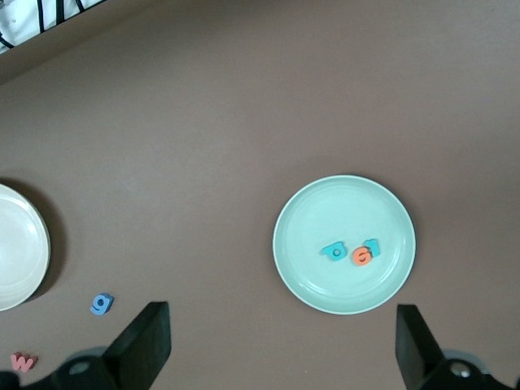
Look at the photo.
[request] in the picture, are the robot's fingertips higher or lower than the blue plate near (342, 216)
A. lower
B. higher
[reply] A. lower
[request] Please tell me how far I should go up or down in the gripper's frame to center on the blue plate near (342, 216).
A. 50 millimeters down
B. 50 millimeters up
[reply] A. 50 millimeters down
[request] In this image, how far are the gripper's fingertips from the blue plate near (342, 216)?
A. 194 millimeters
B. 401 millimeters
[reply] B. 401 millimeters
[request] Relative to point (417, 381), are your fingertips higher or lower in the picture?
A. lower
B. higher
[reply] B. higher
